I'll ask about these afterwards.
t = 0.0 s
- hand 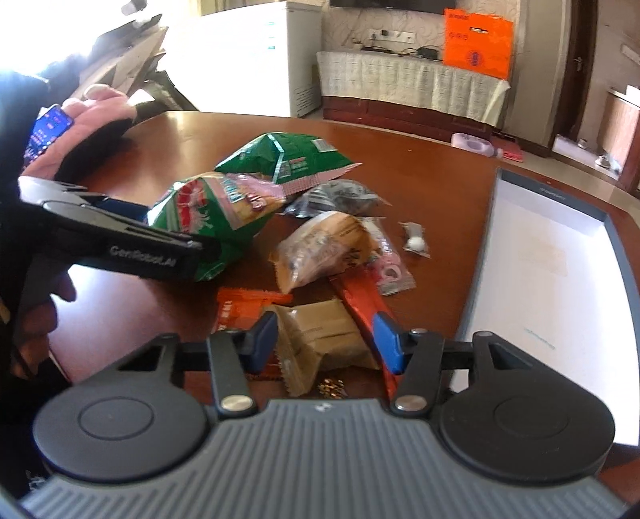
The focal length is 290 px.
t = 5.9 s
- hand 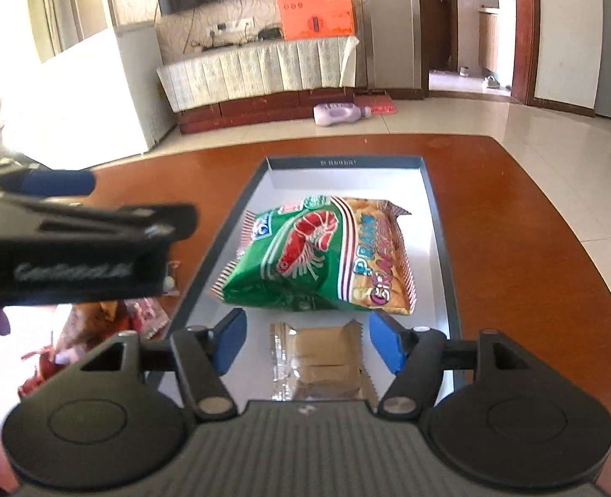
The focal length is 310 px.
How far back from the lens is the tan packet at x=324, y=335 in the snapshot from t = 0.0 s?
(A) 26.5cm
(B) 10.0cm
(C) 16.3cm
C
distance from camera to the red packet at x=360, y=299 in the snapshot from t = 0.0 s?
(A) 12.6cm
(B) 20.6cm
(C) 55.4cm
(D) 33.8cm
B
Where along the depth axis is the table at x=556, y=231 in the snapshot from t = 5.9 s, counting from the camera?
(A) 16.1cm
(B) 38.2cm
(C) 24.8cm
C
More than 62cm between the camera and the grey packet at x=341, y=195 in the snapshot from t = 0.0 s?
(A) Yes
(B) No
B
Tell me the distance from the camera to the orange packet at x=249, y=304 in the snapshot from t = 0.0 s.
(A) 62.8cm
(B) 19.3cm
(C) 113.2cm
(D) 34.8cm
B
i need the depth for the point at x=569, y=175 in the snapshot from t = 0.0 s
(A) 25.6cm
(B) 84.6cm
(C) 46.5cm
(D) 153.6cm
D
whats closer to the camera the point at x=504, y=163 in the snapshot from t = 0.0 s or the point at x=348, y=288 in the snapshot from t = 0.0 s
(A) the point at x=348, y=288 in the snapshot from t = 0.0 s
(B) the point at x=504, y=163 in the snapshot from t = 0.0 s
A
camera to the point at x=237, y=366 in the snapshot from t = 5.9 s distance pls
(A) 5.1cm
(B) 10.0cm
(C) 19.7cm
C
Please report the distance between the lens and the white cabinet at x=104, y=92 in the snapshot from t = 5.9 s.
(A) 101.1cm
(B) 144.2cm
B
